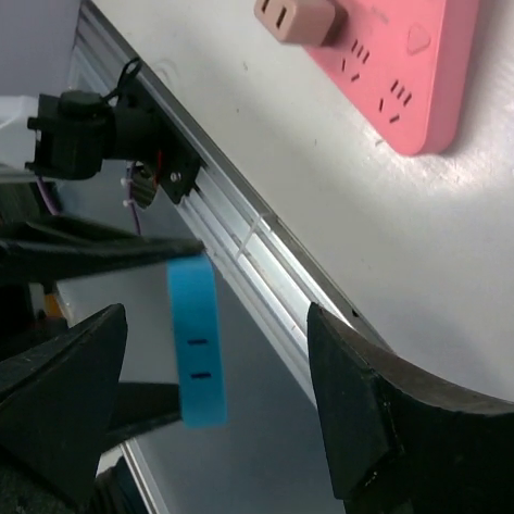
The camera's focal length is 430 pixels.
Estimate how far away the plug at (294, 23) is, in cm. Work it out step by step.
Real size ≈ 5.3 cm
Edge pixels: (262, 23), (343, 23)
Size in the image = 343 − 262 = 81 px
Distance from the camera = focal length × real size / size in the image = 430 × 5.3 / 81 = 28.1 cm
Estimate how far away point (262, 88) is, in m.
0.389
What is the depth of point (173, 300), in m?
0.152
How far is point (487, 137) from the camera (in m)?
0.252
